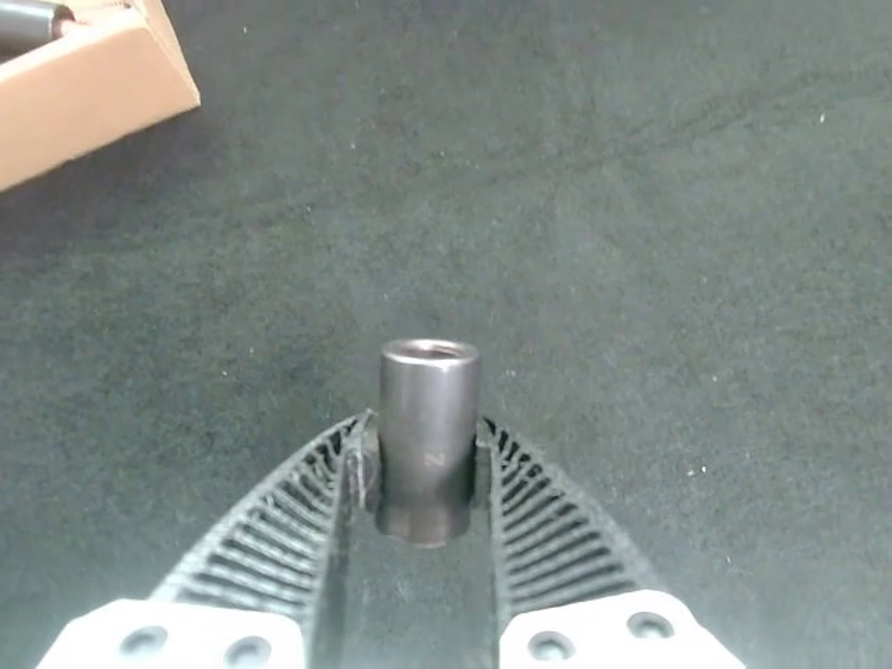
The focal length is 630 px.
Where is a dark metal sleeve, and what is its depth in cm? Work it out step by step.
Location: (428, 436)
Edges: (379, 440), (474, 445)
Span in pixels = √((474 - 379)² + (445 - 440)²) = 95 px
Physical span ≈ 1.8 cm
Distance from the camera = focal length × physical span / span in pixels = 630 × 1.8 / 95 = 11.9 cm
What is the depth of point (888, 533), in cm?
17.7
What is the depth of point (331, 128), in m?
0.231
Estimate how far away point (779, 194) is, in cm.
21.1
